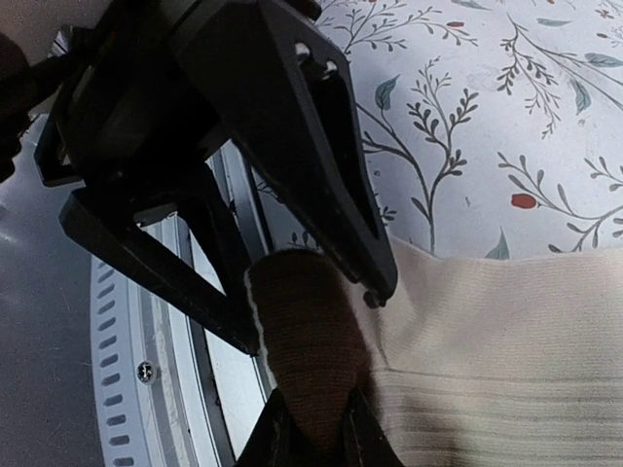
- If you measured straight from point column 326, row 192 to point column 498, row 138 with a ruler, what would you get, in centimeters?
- 10.3 cm
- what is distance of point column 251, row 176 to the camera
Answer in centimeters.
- 16.9 cm
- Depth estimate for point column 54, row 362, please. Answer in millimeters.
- 165 mm
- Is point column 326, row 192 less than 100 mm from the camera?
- yes
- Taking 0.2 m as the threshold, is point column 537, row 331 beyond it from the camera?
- no
